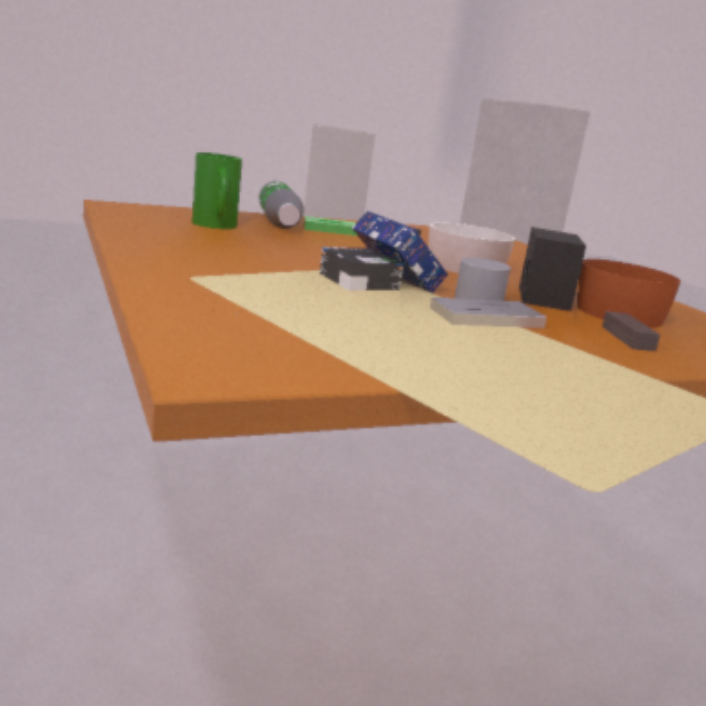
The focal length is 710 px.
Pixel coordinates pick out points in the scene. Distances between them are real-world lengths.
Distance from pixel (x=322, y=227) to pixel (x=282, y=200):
8.4 cm
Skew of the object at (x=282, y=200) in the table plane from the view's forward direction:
15 degrees
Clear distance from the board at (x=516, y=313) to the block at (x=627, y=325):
8.0 cm
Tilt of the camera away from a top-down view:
71 degrees
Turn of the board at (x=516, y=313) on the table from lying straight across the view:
17 degrees
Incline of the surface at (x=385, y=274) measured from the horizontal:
90 degrees
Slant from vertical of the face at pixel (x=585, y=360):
90 degrees
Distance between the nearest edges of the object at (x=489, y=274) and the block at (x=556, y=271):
3.2 cm
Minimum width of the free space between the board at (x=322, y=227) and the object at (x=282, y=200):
0.9 cm
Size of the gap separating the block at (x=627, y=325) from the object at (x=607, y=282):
1.9 cm
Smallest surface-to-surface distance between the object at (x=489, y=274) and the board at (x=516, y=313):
0.9 cm
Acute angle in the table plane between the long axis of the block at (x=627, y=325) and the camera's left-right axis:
85 degrees
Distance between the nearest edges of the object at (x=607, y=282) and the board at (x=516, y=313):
9.8 cm
